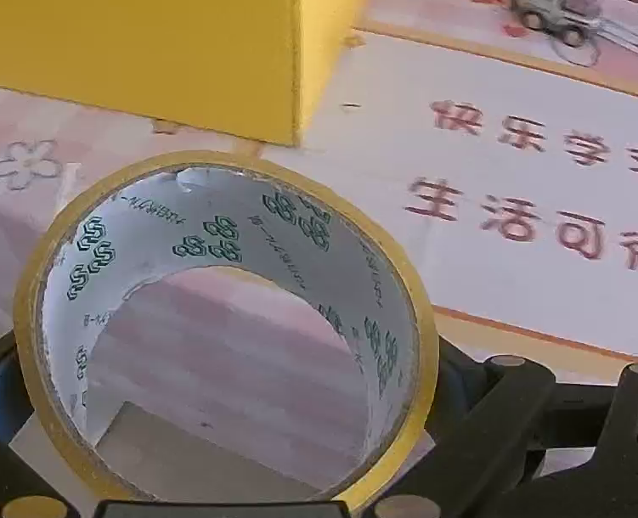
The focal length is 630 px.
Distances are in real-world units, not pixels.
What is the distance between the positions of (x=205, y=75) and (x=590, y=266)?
20.0 cm

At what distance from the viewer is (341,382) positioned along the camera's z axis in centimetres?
25.8

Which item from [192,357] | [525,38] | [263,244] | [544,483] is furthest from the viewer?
[525,38]

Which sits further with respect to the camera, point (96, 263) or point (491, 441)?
point (96, 263)

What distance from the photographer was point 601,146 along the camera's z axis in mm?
320

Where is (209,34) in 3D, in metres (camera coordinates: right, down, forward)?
(-0.047, -0.099, 0.266)

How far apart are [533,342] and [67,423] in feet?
0.657

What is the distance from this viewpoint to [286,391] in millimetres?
279

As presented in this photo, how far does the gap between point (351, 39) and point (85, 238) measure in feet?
0.947

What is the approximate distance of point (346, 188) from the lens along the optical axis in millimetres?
295

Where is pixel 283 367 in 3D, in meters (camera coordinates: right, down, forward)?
(-0.014, 0.046, 0.267)

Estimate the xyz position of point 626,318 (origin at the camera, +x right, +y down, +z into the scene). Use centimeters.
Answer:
(13.5, 2.9, 25.5)

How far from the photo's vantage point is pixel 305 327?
25.1cm

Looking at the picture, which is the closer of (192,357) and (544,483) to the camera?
(544,483)

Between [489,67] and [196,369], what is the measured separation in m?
0.238

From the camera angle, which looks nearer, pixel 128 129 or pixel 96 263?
pixel 96 263

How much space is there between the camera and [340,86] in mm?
342

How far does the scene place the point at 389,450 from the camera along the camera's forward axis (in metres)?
0.101

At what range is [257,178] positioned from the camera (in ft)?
0.432

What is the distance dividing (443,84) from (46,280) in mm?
285

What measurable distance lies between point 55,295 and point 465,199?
0.218 m

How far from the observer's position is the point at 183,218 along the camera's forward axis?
0.138 metres

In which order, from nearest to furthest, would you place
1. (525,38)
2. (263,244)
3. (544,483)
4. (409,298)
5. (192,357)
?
(544,483)
(409,298)
(263,244)
(192,357)
(525,38)
